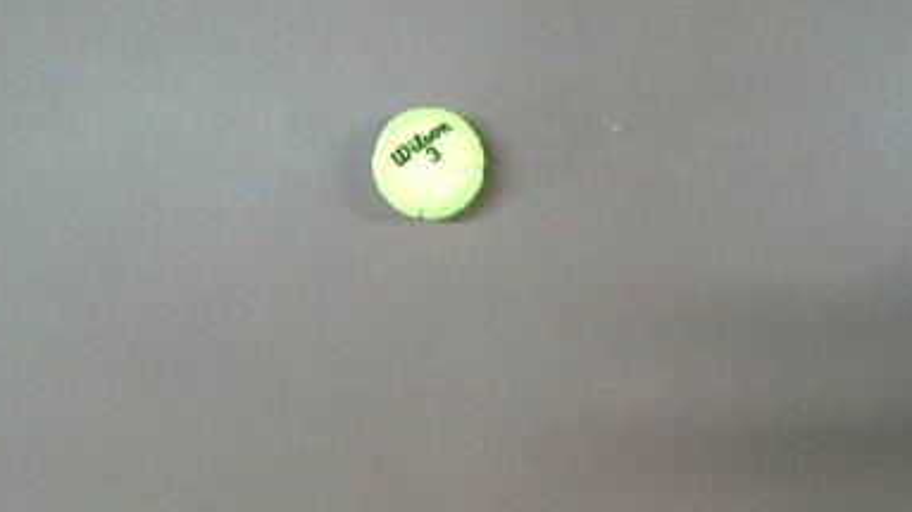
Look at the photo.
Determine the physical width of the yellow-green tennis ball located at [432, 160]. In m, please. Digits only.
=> 0.068
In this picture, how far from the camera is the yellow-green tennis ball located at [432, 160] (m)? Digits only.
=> 0.550
